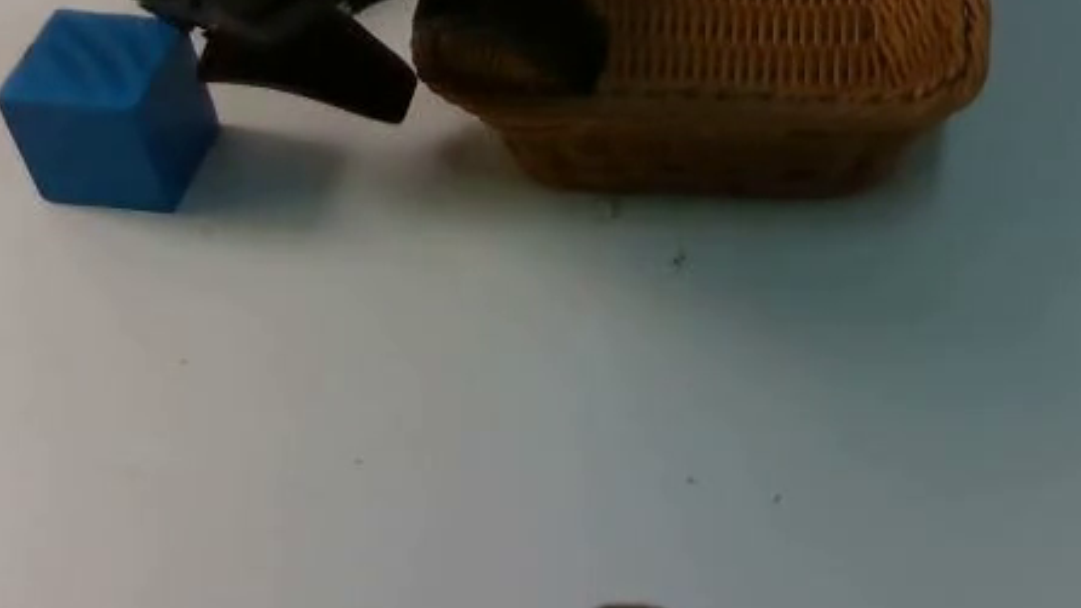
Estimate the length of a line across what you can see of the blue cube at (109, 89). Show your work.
Real size: about 6.7 cm
Edge pixels: (100, 204), (115, 16)
Apparent size = sqrt((115 - 100)^2 + (204 - 16)^2) = 189 px
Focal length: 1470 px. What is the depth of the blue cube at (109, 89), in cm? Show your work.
Distance from the camera = focal length * real size / apparent size = 1470 * 6.7 / 189 = 52.1 cm
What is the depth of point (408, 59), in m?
0.592
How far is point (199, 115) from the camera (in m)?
0.547
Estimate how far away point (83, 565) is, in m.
0.442
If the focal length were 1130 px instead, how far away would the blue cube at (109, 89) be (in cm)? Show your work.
Distance from the camera = focal length * real size / apparent size = 1130 * 6.7 / 189 = 40.1 cm
